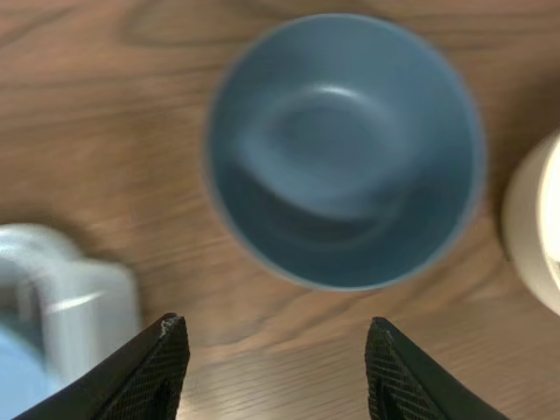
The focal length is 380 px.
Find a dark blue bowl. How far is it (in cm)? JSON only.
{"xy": [347, 145], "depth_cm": 28.8}
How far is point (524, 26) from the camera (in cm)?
30.7
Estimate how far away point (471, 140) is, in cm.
23.0
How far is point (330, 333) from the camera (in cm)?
27.5
